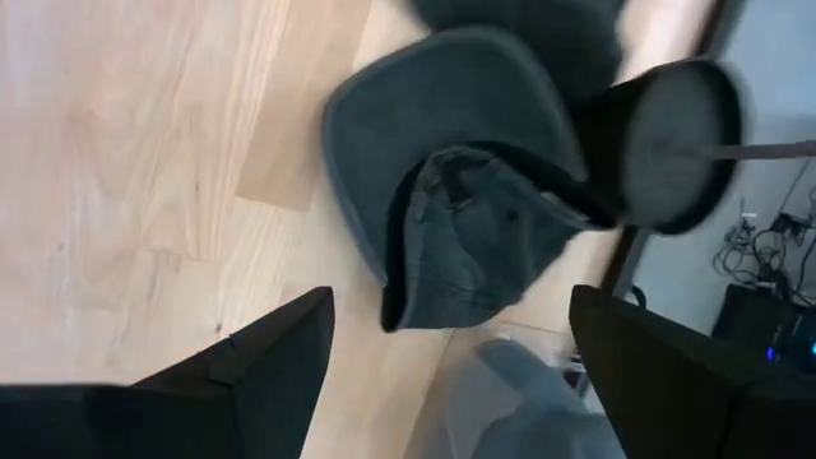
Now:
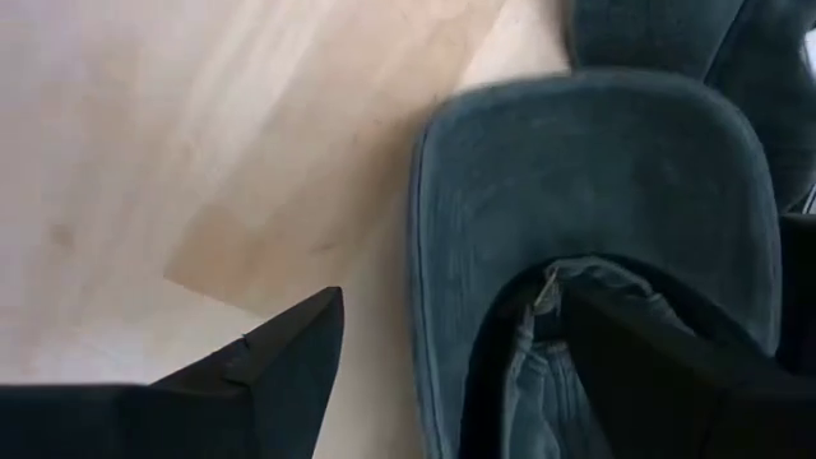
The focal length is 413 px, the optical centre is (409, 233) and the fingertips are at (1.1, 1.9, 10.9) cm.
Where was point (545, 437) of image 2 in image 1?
[458, 252]
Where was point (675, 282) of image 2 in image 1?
[510, 147]
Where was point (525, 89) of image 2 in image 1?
[390, 61]
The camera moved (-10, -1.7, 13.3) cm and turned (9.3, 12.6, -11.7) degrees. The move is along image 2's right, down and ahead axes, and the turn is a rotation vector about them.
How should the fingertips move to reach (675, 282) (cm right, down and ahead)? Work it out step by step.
Match in image 1: (510, 147)
Lens distortion: small
With the camera's turn undone = (510, 147) rotated by (-9.3, -12.6, 11.7) degrees = (425, 229)
Shift in x = 425 - 675 = -250 px
Pixels from centre = 425 - 409 = 16 px
Depth = (focal length · move right - pixels from centre · move ahead) / shift = (413 · (-10) - 16 · 13.3) / (-250) = (-4130 - 212.8) / (-250) = -4342.8 / (-250) = 17.4 cm
Right of the camera = (x - centre x) · depth / focal length = (675 - 409) · 17.4 / 413 = 11.2 cm
Down from the camera = (y - centre y) · depth / focal length = (282 - 233) · 17.4 / 413 = 2.1 cm
Offset = (right, down, depth) - fingertips = (11.2, 2.1, 17.4) - (1.1, 1.9, 10.9) = (10.1, 0.2, 6.5) cm
Between the fingers? no
